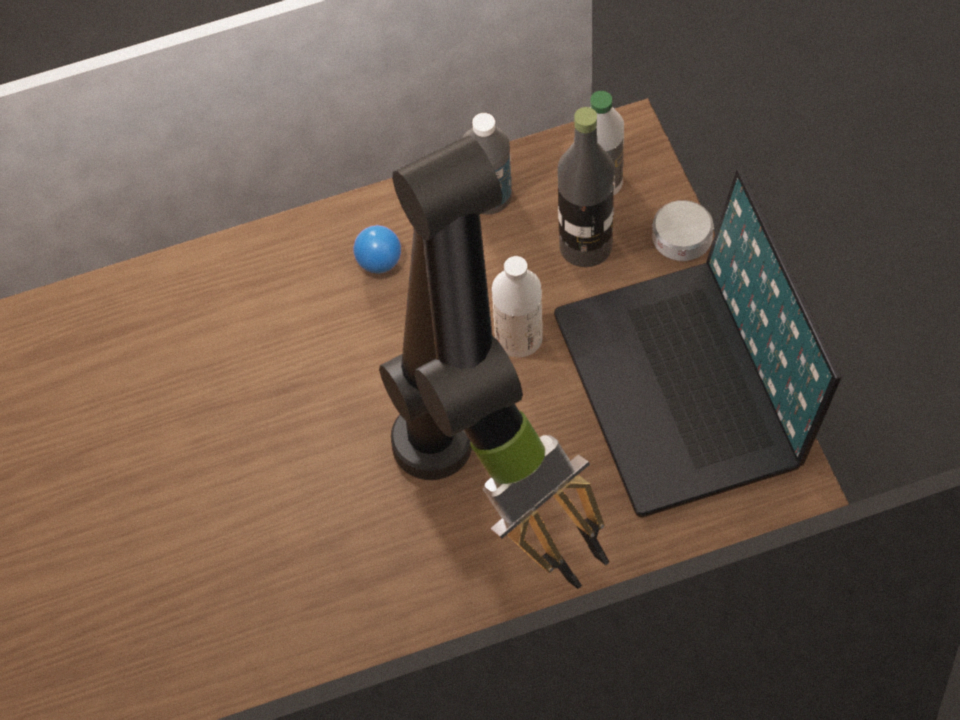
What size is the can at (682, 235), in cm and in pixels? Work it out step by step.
True size ≈ 8.9 cm
Edges: (682, 200), (682, 260)
Apparent size = 260 - 200 = 60 px
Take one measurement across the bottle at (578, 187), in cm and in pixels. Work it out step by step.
True size ≈ 7.4 cm
Edges: (558, 187), (613, 187)
Apparent size = 613 - 558 = 55 px
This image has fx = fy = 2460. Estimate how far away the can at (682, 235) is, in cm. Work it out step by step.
Depth = focal length · true size / apparent size = 2460 · 8.9 / 60 = 364.9 cm
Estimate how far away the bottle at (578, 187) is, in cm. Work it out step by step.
Depth = focal length · true size / apparent size = 2460 · 7.4 / 55 = 331.0 cm
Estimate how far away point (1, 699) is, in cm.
314.5
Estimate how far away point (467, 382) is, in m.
2.642
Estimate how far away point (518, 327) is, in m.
3.317
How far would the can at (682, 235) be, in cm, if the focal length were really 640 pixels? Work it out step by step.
Depth = focal length · true size / apparent size = 640 · 8.9 / 60 = 94.9 cm
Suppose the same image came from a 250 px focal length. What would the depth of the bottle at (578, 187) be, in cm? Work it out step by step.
Depth = focal length · true size / apparent size = 250 · 7.4 / 55 = 33.6 cm
